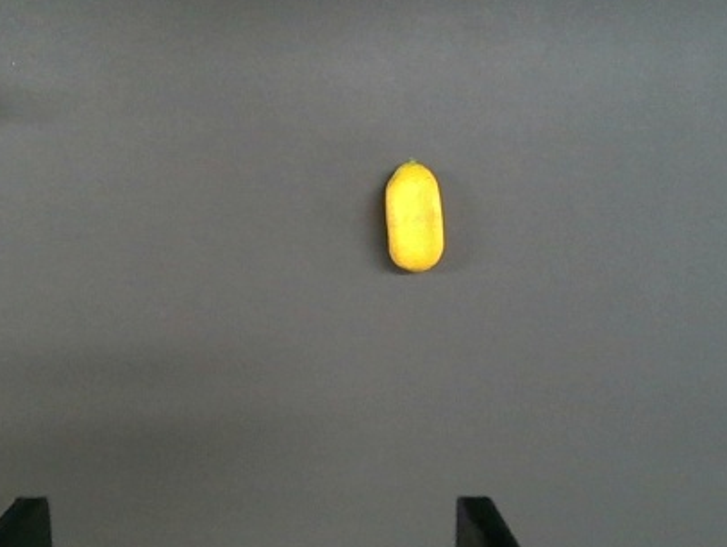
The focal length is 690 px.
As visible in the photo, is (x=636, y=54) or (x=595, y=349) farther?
(x=595, y=349)

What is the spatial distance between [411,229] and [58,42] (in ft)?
1.076

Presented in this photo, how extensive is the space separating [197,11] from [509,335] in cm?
38.0

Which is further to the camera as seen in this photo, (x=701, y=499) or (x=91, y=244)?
(x=701, y=499)

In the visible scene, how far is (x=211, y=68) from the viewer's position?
557 millimetres

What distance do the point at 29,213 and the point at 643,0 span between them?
538mm

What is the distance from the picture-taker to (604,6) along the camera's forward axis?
22.73 inches

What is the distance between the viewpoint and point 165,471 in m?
0.612

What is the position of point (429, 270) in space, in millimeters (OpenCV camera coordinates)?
(55, -2, 601)

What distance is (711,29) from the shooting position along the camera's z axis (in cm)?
58.8

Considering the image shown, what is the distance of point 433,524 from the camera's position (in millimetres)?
642

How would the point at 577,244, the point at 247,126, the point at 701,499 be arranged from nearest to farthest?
1. the point at 247,126
2. the point at 577,244
3. the point at 701,499

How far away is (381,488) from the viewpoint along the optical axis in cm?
63.2

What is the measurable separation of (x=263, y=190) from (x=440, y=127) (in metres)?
0.156

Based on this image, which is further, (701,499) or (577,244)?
(701,499)

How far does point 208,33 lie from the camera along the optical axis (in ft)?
1.812

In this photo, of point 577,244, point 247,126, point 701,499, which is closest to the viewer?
point 247,126

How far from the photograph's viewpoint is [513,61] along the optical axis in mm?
578

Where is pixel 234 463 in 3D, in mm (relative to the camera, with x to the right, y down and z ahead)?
(-117, 173, 616)

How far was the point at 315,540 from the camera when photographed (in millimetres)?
635

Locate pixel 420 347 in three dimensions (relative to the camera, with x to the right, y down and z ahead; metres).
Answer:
(0.049, 0.065, 0.612)

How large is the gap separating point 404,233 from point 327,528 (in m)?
0.288

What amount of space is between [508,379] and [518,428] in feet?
0.153
